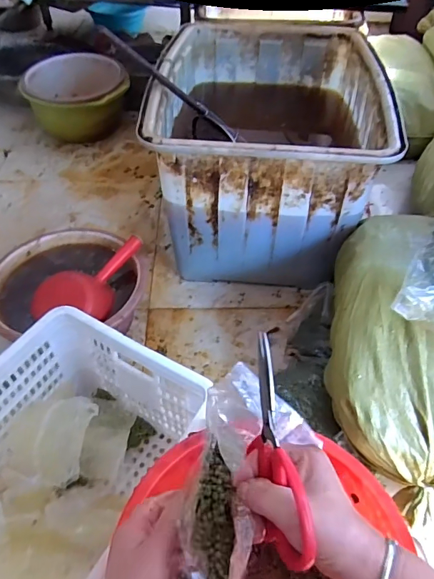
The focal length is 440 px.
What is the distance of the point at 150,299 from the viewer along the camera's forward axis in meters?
1.19

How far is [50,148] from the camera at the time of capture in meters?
1.68

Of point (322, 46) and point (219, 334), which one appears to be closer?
point (219, 334)

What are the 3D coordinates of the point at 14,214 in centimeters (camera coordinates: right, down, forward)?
(-66.1, -24.6, 145.1)

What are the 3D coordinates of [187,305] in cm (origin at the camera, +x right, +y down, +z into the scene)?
(-7.9, 4.3, 118.5)

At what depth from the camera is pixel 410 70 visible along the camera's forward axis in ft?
5.21

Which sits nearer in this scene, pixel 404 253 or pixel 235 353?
pixel 404 253

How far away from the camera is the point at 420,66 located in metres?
1.66

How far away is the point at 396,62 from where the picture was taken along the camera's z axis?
5.395 feet

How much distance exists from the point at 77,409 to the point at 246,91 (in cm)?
117.7

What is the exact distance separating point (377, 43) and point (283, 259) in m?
1.26

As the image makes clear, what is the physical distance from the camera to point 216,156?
36.41 inches

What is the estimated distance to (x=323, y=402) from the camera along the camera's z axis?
3.020 feet

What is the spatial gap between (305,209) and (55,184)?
3.191ft

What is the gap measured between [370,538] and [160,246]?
1081mm

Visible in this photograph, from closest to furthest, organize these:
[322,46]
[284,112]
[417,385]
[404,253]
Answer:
1. [417,385]
2. [404,253]
3. [322,46]
4. [284,112]

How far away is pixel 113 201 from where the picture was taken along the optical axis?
4.902 feet

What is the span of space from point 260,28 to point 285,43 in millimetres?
90

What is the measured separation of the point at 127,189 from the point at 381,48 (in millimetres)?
1164

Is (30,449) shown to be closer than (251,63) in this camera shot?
Yes

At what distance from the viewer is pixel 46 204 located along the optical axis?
4.869ft

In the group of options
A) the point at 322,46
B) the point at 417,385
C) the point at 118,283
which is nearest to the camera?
the point at 417,385

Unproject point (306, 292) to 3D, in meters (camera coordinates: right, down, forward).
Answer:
(0.243, 0.009, 1.203)
